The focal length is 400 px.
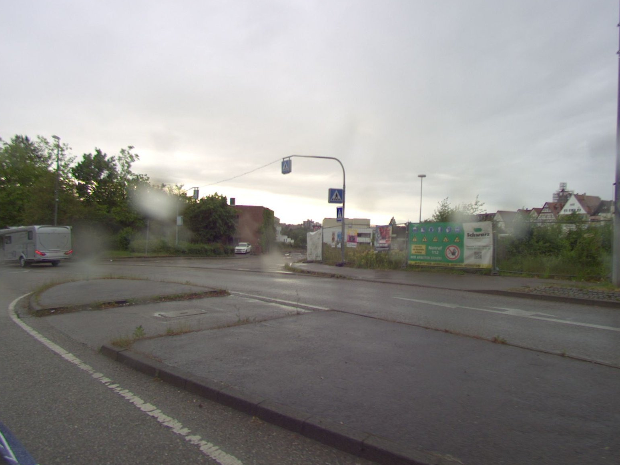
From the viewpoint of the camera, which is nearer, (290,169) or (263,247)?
(290,169)

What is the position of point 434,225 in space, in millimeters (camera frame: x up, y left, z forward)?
(281, -5026, 16072)

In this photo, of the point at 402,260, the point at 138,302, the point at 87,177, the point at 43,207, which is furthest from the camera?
the point at 87,177

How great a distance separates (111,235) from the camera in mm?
42787

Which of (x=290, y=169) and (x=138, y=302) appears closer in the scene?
(x=138, y=302)

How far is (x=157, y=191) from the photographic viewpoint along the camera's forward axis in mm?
39989

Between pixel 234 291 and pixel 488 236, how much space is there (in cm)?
941

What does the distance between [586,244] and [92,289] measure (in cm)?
1609

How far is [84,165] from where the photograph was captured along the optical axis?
40447mm

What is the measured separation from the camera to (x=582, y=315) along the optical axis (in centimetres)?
739

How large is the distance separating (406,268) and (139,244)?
92.0 ft

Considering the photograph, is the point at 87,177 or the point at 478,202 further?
the point at 87,177

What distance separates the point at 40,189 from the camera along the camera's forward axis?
122 feet

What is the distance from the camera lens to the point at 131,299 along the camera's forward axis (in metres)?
9.37

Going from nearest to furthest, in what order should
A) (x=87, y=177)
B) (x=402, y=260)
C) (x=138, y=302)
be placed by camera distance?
(x=138, y=302) < (x=402, y=260) < (x=87, y=177)

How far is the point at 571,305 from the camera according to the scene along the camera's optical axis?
824cm

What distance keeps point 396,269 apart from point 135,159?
1320 inches

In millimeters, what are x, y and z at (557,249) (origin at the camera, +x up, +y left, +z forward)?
(-681, -10303, 16443)

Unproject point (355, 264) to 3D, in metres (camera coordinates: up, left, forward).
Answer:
(-1.45, -2.14, 18.71)

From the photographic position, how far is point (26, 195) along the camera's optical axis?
41.4 meters

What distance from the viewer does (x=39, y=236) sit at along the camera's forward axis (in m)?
25.3

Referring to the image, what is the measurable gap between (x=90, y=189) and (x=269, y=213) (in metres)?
33.4

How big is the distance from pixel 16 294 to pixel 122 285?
3298 mm
